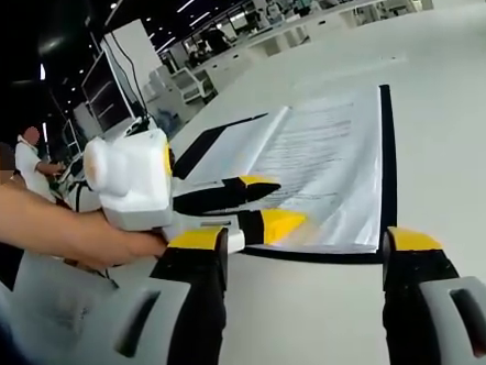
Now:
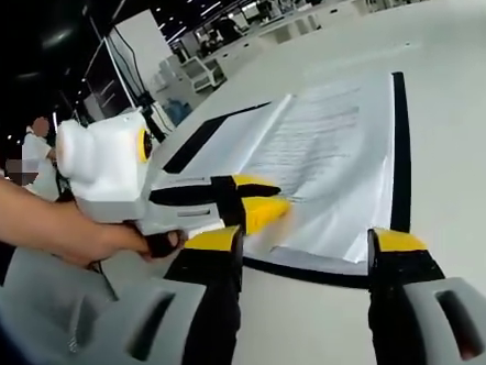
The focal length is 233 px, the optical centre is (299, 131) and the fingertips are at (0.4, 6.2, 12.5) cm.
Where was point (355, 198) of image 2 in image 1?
[356, 197]
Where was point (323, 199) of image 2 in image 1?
[327, 196]
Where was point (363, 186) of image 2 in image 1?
[361, 186]
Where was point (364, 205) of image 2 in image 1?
[361, 200]
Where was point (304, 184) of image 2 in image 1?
[307, 183]
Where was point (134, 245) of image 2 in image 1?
[157, 250]
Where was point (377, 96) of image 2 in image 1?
[367, 107]
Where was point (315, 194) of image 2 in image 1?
[318, 191]
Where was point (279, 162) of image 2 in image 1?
[282, 166]
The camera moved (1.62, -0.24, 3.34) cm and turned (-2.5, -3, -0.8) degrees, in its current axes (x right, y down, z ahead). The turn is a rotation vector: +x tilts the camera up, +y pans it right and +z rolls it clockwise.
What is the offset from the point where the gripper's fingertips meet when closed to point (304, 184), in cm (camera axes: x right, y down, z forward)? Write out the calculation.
Match in image 1: (307, 183)
Lens distortion: too large to triangulate
Depth ≈ 22.1 cm
Right of the camera = (x - centre x) * depth / focal length = (304 - 299) * 22.1 / 233 = 0.5 cm
Down from the camera = (y - centre y) * depth / focal length = (184 - 131) * 22.1 / 233 = 5.0 cm
Offset = (right, down, depth) - fingertips = (0.5, 5.0, 22.1) - (0.4, 6.2, 12.5) = (0.1, -1.2, 9.6) cm
Would the fingertips close on that exact spot? no
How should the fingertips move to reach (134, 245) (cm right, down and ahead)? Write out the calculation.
Match in image 1: (157, 250)
Lens distortion: too large to triangulate
Depth ≈ 13.7 cm
Right of the camera ≈ -13.5 cm
Down from the camera ≈ 9.3 cm
Offset = (right, down, depth) - fingertips = (-13.5, 9.3, 13.7) - (0.4, 6.2, 12.5) = (-13.9, 3.1, 1.2) cm
Would the fingertips close on that exact spot? no
